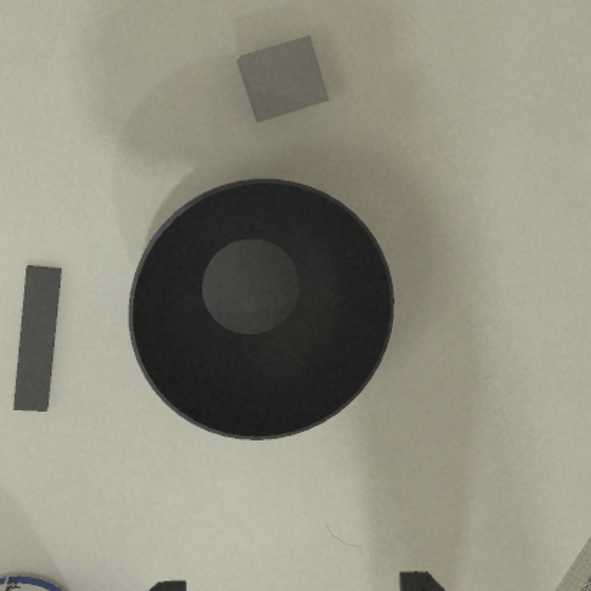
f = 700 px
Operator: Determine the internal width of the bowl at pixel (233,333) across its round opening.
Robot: 12.7 cm
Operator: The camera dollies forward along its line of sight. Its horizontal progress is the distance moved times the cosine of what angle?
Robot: 74 degrees
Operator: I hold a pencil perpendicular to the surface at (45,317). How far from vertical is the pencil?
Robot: 0 degrees
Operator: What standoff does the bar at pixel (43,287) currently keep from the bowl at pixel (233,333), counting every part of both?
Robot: 5.3 cm
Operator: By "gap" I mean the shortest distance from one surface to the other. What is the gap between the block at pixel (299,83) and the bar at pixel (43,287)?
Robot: 13.4 cm
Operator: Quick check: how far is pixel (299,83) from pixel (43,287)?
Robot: 17.6 cm
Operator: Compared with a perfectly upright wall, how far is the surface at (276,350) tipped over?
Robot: 52 degrees
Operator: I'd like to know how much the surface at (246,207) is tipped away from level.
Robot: 49 degrees
